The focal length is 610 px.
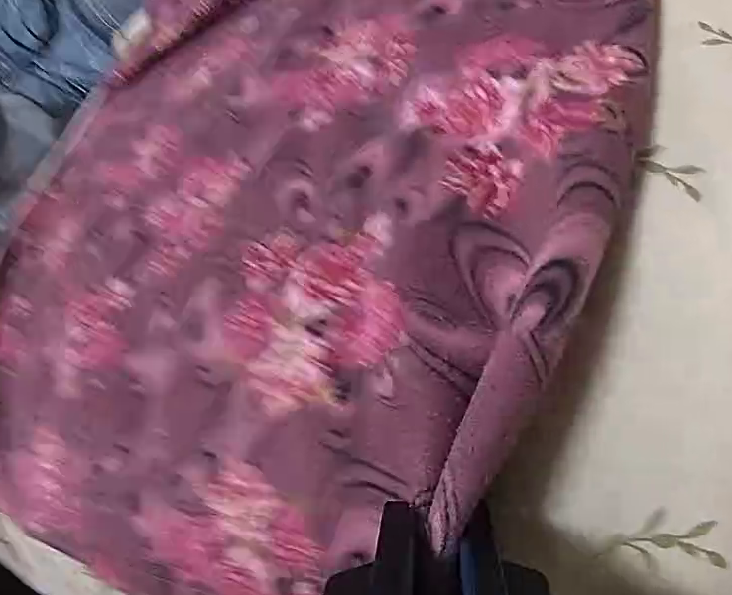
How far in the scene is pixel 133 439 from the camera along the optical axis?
196mm

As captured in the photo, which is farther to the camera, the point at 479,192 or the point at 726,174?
the point at 479,192

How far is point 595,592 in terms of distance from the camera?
0.323 feet

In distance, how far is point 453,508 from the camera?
0.105m

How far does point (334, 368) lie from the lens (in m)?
0.152

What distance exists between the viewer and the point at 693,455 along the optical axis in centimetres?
9.7

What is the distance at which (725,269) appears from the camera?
106mm

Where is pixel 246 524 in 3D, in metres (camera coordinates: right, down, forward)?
(-0.032, 0.058, 0.151)

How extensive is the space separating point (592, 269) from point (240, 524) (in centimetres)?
10.8

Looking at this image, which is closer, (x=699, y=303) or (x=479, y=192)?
(x=699, y=303)

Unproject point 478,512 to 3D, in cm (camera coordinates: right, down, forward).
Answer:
(2.1, 4.0, 10.8)

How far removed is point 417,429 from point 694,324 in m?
0.062

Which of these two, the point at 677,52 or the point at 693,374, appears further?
the point at 677,52

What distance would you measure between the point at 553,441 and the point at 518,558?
0.025m

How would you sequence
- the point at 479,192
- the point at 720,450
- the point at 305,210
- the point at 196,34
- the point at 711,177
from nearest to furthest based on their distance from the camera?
1. the point at 720,450
2. the point at 711,177
3. the point at 479,192
4. the point at 305,210
5. the point at 196,34

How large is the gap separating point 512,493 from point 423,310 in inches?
1.86

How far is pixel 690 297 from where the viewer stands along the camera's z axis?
10.9cm

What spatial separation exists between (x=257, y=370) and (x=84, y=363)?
11.1cm

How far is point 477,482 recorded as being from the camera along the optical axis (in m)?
0.106

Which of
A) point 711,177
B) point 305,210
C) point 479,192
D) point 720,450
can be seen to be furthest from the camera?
point 305,210

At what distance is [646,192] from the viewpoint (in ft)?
0.409

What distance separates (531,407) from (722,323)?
0.135ft

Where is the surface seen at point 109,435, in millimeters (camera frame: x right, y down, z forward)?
(-95, 48, 206)
